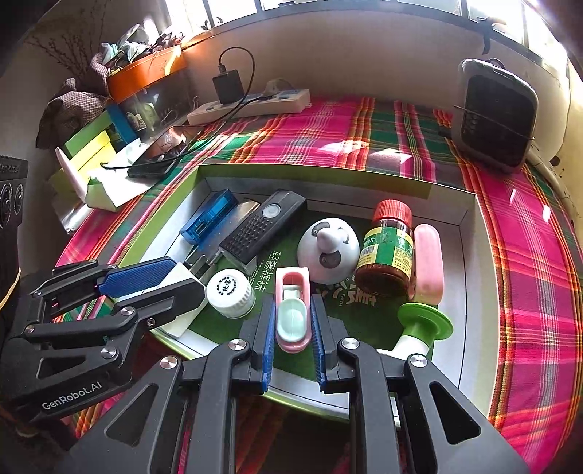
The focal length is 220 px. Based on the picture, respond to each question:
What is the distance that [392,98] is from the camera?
1.118ft

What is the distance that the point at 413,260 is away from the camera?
11.4cm

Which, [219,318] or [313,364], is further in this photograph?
[219,318]

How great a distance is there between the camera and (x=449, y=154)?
209mm

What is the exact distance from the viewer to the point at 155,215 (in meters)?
0.162

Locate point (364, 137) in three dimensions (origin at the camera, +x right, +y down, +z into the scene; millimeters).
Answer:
(94, -135, 249)

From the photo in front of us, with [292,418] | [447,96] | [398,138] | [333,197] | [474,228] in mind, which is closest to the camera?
[292,418]

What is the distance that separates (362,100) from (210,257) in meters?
0.390

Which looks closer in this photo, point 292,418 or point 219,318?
point 292,418

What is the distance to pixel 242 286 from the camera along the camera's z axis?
0.128 metres

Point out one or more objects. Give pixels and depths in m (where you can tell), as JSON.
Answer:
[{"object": "white cap", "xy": [230, 294], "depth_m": 0.125}, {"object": "brown jar", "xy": [390, 247], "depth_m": 0.112}, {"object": "pink case", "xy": [428, 258], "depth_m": 0.110}, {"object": "white round toy", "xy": [328, 249], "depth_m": 0.128}, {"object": "small grey heater", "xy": [496, 116]}, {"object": "green-capped bottle", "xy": [423, 325], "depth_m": 0.090}]

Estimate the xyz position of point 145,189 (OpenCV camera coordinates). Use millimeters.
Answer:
(-200, -76, 257)

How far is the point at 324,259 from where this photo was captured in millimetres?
128

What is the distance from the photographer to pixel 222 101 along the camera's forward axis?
37.2cm

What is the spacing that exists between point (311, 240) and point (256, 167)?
0.281ft

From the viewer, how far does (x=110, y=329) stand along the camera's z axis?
6.7 centimetres

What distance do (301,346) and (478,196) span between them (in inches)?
8.69

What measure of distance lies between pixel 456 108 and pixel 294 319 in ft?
0.981
